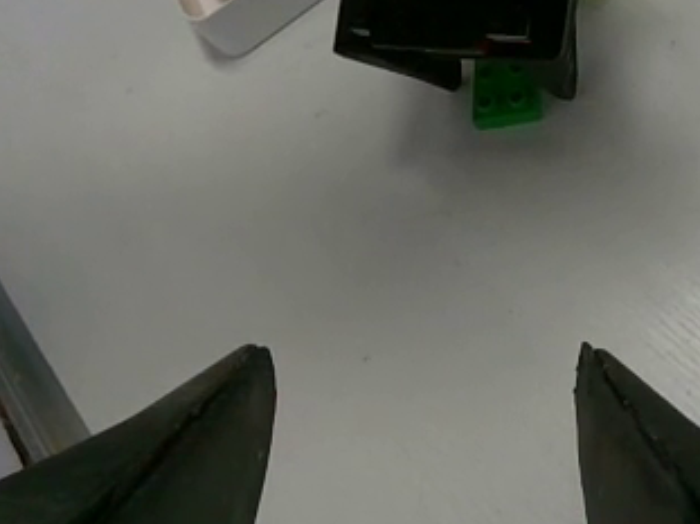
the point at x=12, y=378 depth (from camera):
0.524 meters
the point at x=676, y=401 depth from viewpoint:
0.344 meters
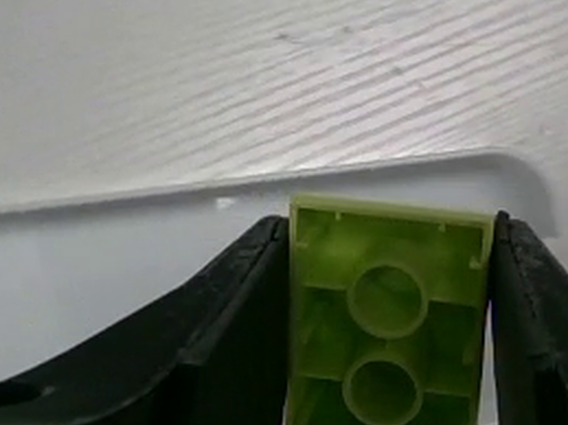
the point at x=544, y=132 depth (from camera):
0.247 meters
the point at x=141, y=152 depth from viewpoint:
0.258 meters
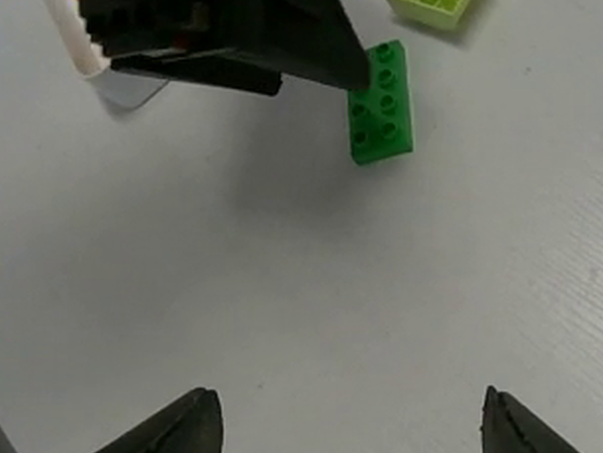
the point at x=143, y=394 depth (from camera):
0.430 meters
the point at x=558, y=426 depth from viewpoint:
0.315 meters
